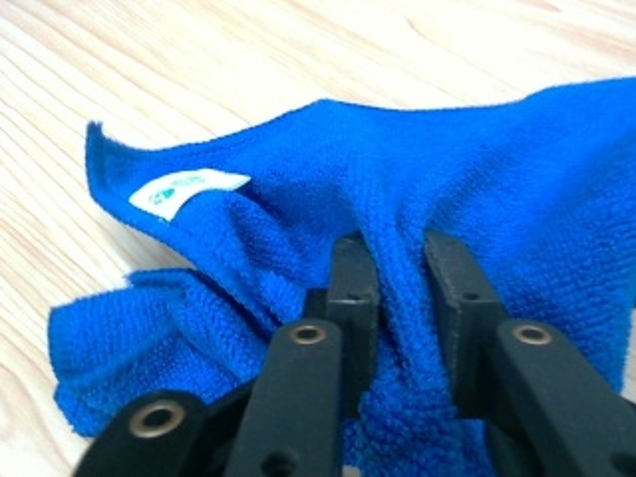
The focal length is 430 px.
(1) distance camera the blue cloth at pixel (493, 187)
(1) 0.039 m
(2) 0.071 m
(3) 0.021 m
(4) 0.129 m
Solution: 4
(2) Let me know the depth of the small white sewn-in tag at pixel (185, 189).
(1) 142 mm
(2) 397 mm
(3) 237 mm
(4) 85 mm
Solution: 1
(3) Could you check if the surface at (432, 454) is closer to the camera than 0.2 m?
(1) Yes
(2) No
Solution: 1
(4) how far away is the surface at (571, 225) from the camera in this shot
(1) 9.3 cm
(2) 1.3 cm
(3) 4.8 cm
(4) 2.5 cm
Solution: 1
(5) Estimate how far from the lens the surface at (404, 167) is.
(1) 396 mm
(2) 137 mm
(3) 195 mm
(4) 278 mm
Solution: 2
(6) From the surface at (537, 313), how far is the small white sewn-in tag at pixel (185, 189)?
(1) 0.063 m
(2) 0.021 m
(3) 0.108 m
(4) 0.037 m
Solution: 3
